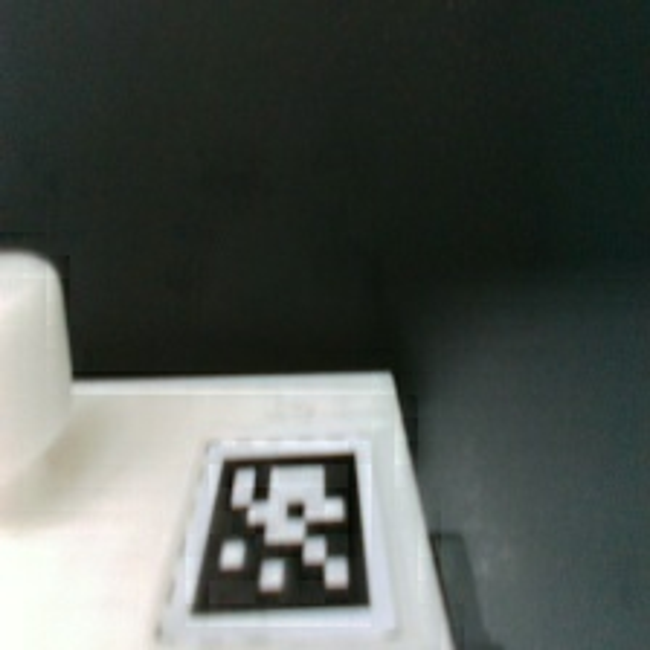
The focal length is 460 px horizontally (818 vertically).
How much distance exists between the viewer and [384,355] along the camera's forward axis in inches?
3.67

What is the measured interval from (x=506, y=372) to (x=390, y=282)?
27 mm

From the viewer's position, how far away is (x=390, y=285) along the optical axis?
0.09 m

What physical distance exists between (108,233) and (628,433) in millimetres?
108

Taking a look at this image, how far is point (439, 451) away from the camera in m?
0.10

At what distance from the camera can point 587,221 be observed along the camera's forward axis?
90 millimetres

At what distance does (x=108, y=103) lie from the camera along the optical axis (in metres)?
0.09

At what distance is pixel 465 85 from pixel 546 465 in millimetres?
48

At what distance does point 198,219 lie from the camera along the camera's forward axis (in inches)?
3.48

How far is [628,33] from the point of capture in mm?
85

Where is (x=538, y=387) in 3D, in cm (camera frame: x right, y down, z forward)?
(4.3, 0.8, 9.5)

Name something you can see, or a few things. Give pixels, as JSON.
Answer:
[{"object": "black-and-white tag", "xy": [282, 532]}]

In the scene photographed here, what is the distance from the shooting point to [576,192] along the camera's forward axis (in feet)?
0.29

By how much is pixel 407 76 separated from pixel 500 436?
0.151ft

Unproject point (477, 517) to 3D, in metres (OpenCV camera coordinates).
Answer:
(0.032, 0.024, 0.099)
